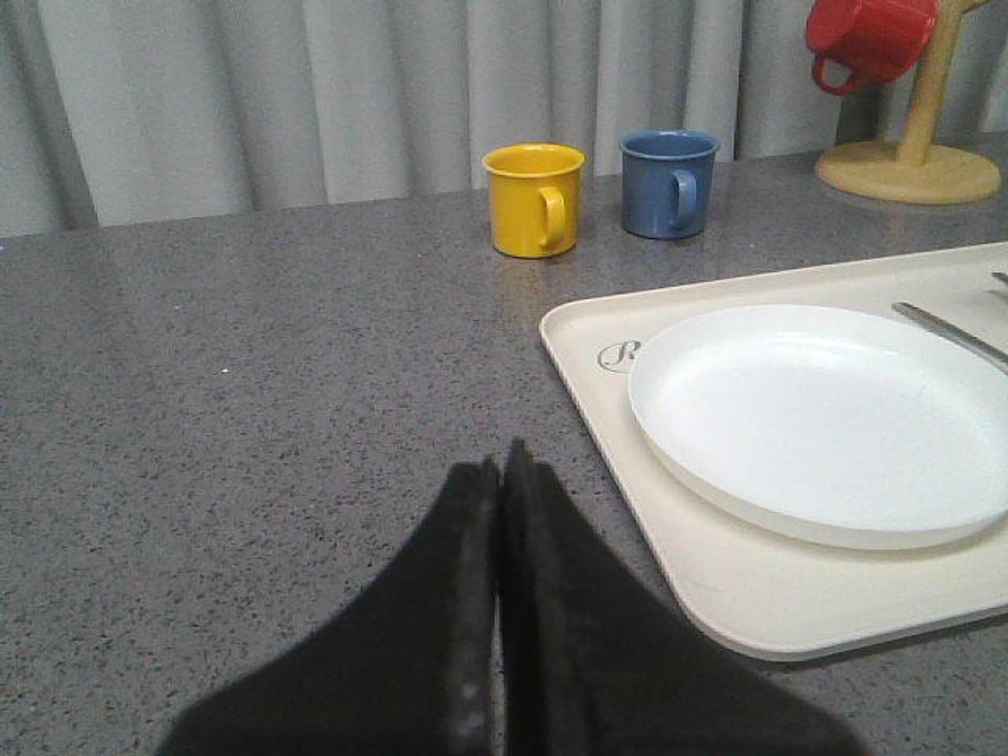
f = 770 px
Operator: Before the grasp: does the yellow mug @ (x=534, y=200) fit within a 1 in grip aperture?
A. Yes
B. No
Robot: B. No
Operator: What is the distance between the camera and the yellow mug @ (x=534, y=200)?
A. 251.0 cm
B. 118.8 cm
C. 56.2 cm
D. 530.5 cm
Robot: C. 56.2 cm
